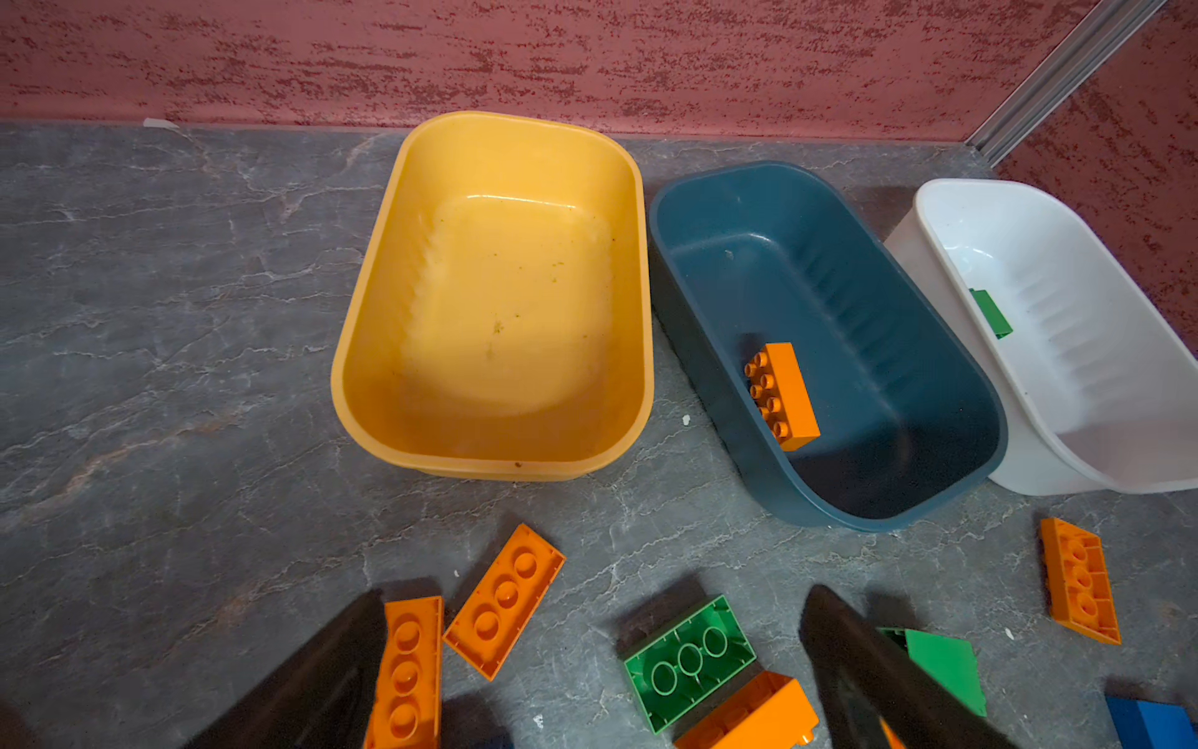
open gripper how much for the orange brick at (x=488, y=625)? Answer in inches.
1.2 in

Work out how long the green brick at (x=688, y=661) is. Answer in inches.
2.5 in

From this vantage point, how far off is the green brick at (x=688, y=661)? Answer in inches.
8.6 in

In the actual world, the yellow tub at (x=493, y=365) is how far from the green brick at (x=688, y=661)? Answer in inches.
7.9 in

Find which of the yellow tub and the orange brick at (x=488, y=625) lies farther from the camera.
The yellow tub

